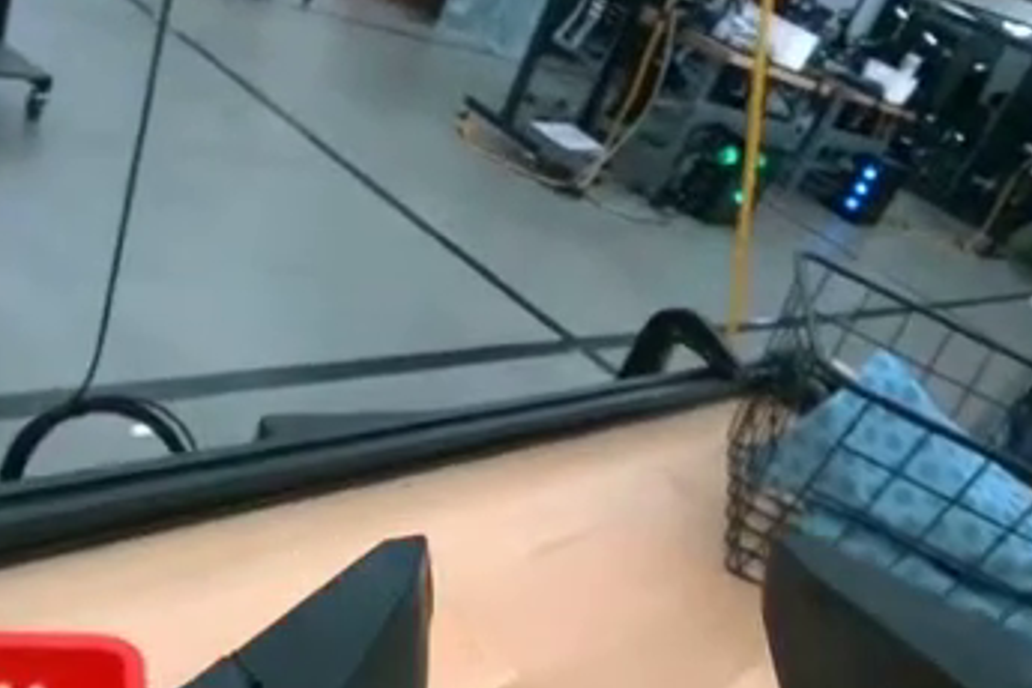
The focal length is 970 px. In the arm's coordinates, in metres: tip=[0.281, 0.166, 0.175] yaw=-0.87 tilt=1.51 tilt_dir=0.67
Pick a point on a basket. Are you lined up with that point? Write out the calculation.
Basket: pixel (895, 447)
Where the gripper would land if lowered vertically: below the picture
Offset right in the picture ≈ 0.226 m
Offset up in the picture ≈ 0.335 m
Picture right, in the arm's axes = (cos(yaw), sin(yaw)) = (cos(-0.87), sin(-0.87)) = (0.645, -0.764)
Picture up, in the arm's axes = (-sin(yaw), cos(yaw)) = (0.764, 0.645)
Move = offset right × picture right + offset up × picture up = 0.226 × (0.645, -0.764) + 0.335 × (0.764, 0.645) = (0.402, 0.043) m
Goal = tip + move = (0.281, 0.166) + (0.402, 0.043) = (0.683, 0.209) m
Distance to move = √(0.402² + 0.043²) = 0.404 m
Lined up (within 0.02 m)? 0.404 ≥ 0.02, so no
